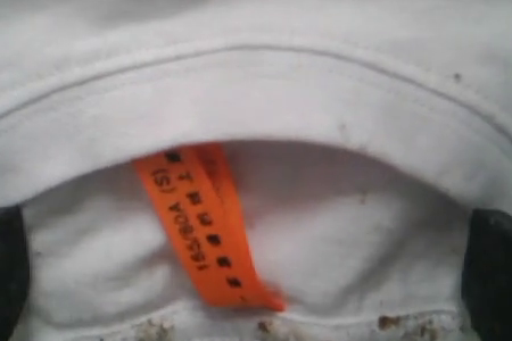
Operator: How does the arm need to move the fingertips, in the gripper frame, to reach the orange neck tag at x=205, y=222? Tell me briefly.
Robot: 1.0 cm to the left, 0.5 cm up and 0.3 cm forward, relative to the hand.
